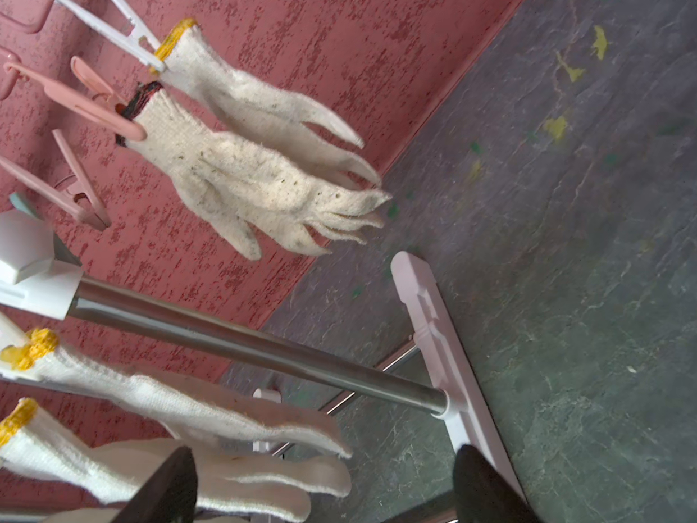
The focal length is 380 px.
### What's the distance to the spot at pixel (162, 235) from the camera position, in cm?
About 67.1 cm.

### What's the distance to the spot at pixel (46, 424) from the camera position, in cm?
About 16.2 cm.

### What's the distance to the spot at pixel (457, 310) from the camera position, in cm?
About 46.0 cm.

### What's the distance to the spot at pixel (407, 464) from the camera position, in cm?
About 44.3 cm.

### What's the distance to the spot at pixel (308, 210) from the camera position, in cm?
About 32.1 cm.

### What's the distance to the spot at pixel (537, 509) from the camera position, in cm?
About 33.3 cm.

